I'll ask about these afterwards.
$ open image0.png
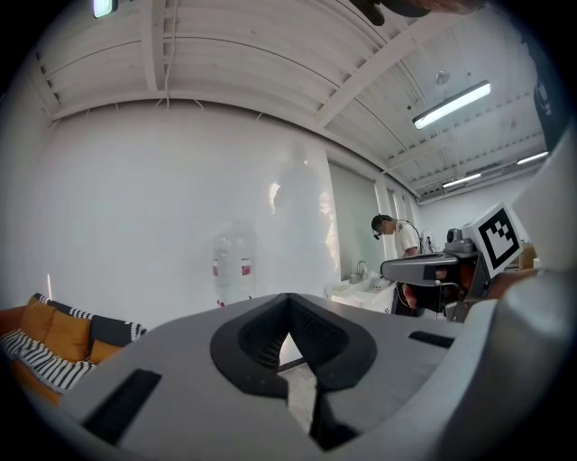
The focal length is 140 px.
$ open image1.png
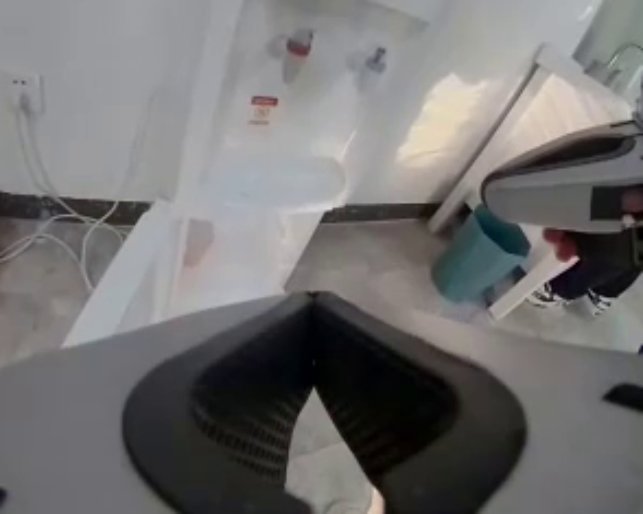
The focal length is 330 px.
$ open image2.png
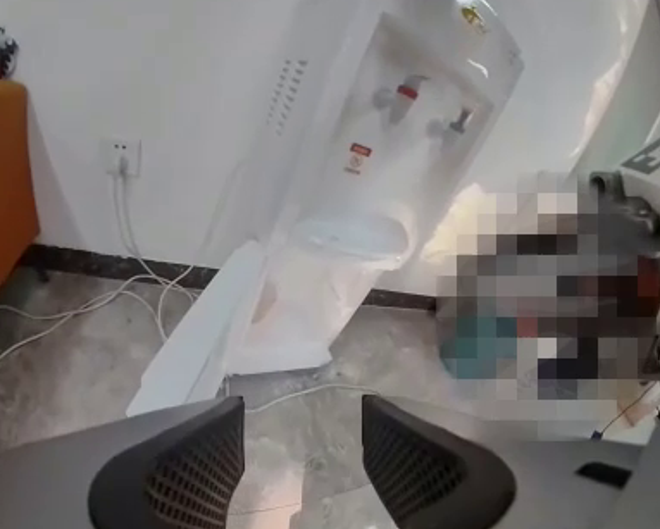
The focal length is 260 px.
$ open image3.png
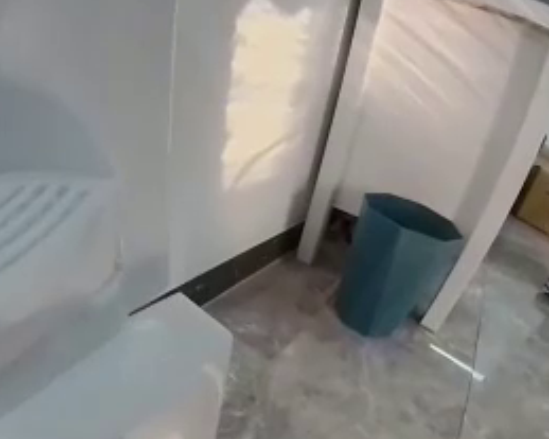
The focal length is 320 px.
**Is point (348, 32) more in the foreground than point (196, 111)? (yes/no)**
no

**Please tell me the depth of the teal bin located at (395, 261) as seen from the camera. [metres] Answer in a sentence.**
The z-distance from the camera to the teal bin located at (395, 261) is 0.64 meters.

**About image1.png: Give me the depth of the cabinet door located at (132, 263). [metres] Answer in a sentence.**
The distance between the lens and the cabinet door located at (132, 263) is 0.38 meters.

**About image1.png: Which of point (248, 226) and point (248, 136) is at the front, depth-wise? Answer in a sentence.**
When point (248, 226) and point (248, 136) are compared by distance to the camera, the closer is point (248, 136).

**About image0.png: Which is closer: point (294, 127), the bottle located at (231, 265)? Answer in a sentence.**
Of point (294, 127) and the bottle located at (231, 265), the lower depth value goes to the bottle located at (231, 265).

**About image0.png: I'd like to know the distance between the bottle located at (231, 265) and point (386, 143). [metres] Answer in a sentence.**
The distance from the bottle located at (231, 265) to point (386, 143) is 2.97 meters.

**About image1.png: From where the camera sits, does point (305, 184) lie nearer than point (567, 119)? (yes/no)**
yes

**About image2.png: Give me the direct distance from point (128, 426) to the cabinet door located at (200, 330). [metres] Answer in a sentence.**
In the real scene, point (128, 426) and the cabinet door located at (200, 330) are separated by 0.19 meters, point to point.

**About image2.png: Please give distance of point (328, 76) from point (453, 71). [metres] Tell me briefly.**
The straight-line distance between point (328, 76) and point (453, 71) is 0.18 meters.

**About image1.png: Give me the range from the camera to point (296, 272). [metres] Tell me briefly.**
The distance from the camera to point (296, 272) is 0.98 meters.

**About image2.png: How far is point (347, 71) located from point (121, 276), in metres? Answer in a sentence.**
Measured point to point, point (347, 71) and point (121, 276) are 0.78 meters apart.

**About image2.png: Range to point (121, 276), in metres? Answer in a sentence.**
The estimated depth of point (121, 276) from the camera is 0.63 meters.

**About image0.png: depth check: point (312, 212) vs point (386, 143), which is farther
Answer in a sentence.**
Of point (312, 212) and point (386, 143), the more distant from the viewpoint is point (386, 143).

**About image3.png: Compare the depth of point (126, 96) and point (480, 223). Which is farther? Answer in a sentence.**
Of point (126, 96) and point (480, 223), the more distant from the viewpoint is point (480, 223).

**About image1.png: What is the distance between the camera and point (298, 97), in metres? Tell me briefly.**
The camera's distance to point (298, 97) comes out to 0.38 meters.

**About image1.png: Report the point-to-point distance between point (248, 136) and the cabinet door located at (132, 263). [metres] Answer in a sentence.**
The straight-line distance between point (248, 136) and the cabinet door located at (132, 263) is 0.22 meters.

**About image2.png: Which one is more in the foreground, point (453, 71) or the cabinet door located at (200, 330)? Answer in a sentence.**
The nearer to the camera, of point (453, 71) and the cabinet door located at (200, 330), is the cabinet door located at (200, 330).

